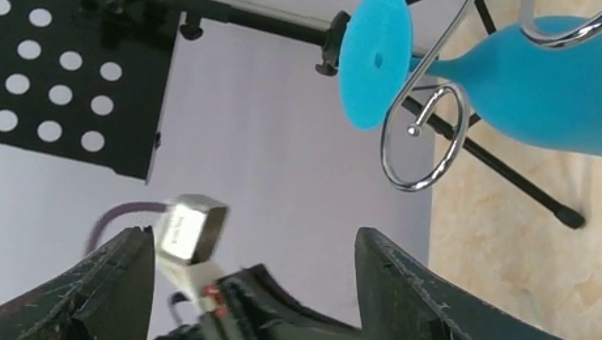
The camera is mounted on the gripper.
Q: Point (221, 334) — depth?
A: 0.345 m
Q: Report the depth value at point (200, 139).
A: 0.893 m
Q: In this image, is point (26, 175) over 2 m away from the camera?
A: no
Q: Looking at this photo, is point (466, 323) or point (382, 196) farther from where the picture was taken?
A: point (382, 196)
